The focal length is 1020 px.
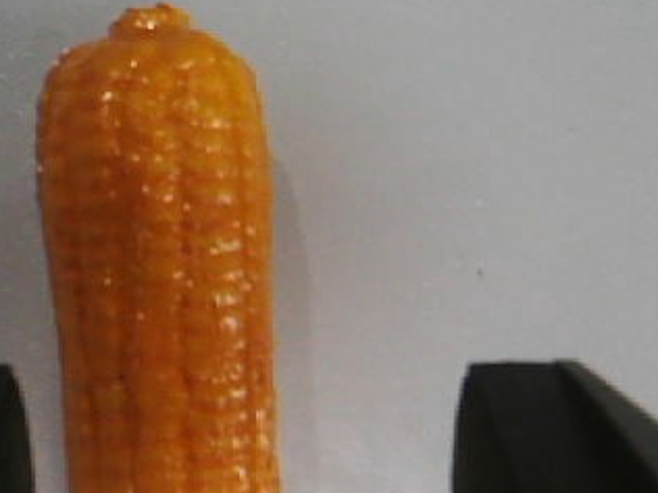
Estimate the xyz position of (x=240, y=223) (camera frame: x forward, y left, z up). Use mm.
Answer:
(179, 15, 4)

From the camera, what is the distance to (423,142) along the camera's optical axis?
9.02 inches

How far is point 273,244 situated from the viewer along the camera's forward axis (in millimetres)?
222

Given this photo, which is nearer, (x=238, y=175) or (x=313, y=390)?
(x=238, y=175)

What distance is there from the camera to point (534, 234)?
233 millimetres

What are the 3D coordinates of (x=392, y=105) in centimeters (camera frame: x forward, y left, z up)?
(22.8, -1.4, 3.1)

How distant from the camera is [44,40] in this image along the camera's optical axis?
0.698 feet

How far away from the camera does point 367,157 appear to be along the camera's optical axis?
0.743 ft

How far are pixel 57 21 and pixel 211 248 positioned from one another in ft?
0.237

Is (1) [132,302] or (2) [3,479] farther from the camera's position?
(1) [132,302]

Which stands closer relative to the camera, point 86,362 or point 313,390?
point 86,362

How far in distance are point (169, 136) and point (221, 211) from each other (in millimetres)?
16

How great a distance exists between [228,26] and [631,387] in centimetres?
11.8

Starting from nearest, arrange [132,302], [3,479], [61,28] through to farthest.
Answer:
[3,479], [132,302], [61,28]

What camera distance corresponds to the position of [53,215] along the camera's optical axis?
0.177 metres

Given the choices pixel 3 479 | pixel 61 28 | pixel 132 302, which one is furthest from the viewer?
pixel 61 28

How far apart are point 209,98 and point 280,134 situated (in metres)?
0.047

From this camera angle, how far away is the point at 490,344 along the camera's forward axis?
0.231 meters

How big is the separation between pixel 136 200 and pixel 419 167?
7.8cm

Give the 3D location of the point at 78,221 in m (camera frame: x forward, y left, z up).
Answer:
(0.173, 0.043, 0.004)

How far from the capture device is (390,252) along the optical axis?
22.7 cm

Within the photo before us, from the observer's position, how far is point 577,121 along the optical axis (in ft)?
0.775

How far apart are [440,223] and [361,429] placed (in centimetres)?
4.8
